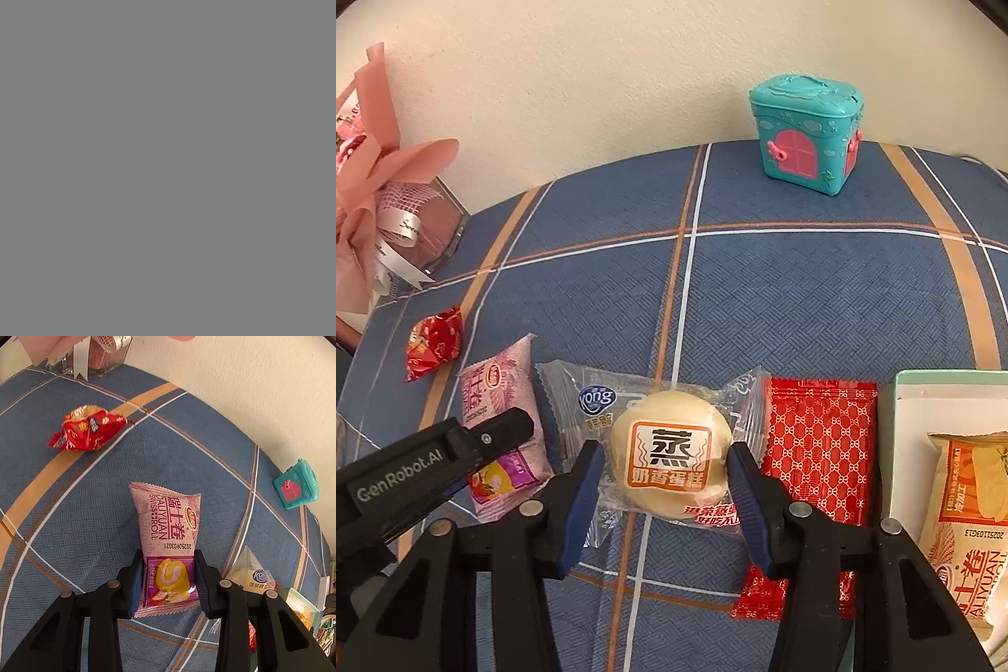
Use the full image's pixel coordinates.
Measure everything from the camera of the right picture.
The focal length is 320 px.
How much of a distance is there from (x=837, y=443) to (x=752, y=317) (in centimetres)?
8.4

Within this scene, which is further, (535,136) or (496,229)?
(496,229)

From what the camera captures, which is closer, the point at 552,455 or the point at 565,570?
the point at 565,570

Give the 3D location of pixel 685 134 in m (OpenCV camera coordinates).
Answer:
(0.016, -0.223, 0.299)

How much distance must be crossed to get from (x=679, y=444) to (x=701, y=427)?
0.010 metres

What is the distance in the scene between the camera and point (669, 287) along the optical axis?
0.680 feet

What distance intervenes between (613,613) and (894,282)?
0.253 m

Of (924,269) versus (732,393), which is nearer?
(732,393)

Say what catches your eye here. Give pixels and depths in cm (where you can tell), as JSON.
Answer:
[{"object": "orange Swiss roll packet", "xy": [977, 497]}, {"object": "clear-wrapped steamed cake", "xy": [669, 455]}, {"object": "pale green tray", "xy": [896, 414], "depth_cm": 10.6}, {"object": "pink bouquet", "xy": [346, 207]}, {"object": "flat red packet", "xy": [816, 445], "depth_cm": 13.1}, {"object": "teal toy house", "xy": [806, 140], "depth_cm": 18.6}]

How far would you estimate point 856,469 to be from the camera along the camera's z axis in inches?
4.68

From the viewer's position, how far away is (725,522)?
111 millimetres

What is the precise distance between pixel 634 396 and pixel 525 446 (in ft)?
0.238

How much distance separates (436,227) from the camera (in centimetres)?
33.7

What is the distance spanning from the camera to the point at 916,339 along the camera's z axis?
0.470 feet

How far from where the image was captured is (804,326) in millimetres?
167

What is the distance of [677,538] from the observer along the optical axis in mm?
134

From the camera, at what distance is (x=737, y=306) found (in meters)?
0.186

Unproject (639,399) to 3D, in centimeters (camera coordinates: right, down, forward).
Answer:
(-1.2, 2.4, 11.7)
